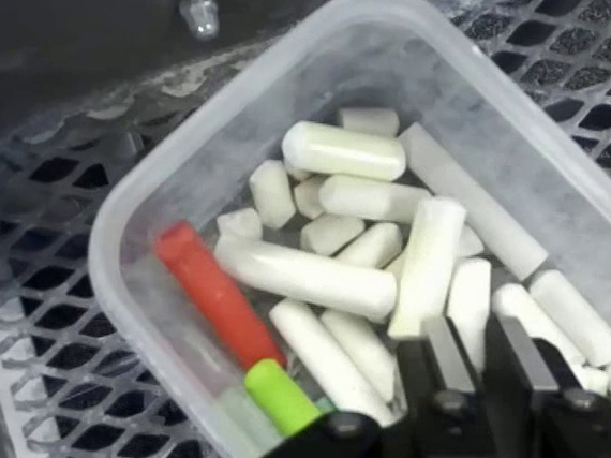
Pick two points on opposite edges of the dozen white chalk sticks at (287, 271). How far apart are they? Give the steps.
Physical span ≈ 4.4 cm
Opposite edges: (215, 254), (396, 299)
Apparent span = √((396 - 215)² + (299 - 254)²) = 187 px
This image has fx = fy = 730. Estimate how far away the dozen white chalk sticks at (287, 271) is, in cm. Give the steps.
Distance = focal length × physical span / apparent span = 730 × 4.4 / 187 = 17.2 cm
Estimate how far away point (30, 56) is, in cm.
16.2
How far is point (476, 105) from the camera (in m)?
0.158
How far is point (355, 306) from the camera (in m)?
0.169
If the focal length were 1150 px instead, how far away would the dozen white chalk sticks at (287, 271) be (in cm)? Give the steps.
Distance = focal length × physical span / apparent span = 1150 × 4.4 / 187 = 27.1 cm
